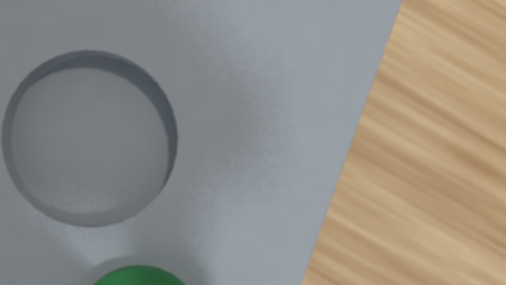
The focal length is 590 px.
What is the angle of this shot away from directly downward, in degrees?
5
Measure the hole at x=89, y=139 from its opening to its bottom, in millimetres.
8
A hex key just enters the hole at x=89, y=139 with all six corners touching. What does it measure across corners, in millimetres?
45
